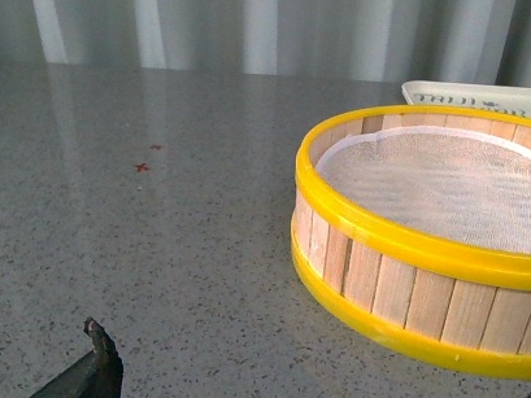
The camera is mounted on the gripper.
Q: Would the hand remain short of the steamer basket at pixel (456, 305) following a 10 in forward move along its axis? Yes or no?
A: no
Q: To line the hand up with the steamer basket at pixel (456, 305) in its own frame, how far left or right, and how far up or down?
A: right by 2.7 in; down by 2.8 in
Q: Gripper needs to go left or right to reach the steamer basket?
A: right
